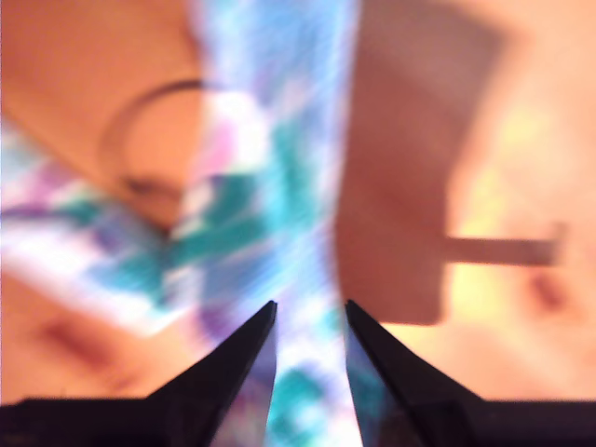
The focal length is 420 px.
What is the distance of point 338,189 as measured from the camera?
6.89 inches

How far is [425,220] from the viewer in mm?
173

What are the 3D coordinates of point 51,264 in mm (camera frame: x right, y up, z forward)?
(-114, -19, 193)

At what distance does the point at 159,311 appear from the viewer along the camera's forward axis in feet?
0.63

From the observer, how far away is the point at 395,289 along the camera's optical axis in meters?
0.18

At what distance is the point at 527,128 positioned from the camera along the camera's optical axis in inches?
6.49

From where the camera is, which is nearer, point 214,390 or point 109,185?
point 214,390

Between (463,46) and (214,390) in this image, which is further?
(463,46)

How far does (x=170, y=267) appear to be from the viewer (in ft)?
0.61

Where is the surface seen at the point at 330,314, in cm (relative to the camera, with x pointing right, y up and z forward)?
(1.1, -3.9, 18.3)

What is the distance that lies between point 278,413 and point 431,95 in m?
0.15

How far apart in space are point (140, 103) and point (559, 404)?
0.572 ft

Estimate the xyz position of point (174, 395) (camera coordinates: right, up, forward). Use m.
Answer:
(-0.024, -0.032, 0.079)

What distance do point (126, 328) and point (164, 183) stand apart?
69mm

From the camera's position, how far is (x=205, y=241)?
18.4 cm

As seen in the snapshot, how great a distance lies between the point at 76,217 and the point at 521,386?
8.04 inches

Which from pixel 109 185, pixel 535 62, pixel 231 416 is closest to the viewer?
pixel 231 416

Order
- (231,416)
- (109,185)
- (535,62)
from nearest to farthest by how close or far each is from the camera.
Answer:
(231,416), (535,62), (109,185)

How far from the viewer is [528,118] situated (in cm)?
16.4

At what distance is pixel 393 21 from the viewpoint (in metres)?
0.16

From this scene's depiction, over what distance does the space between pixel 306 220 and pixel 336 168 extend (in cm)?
2.5

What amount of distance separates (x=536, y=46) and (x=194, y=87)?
5.27 inches

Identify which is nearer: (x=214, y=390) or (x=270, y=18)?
(x=214, y=390)
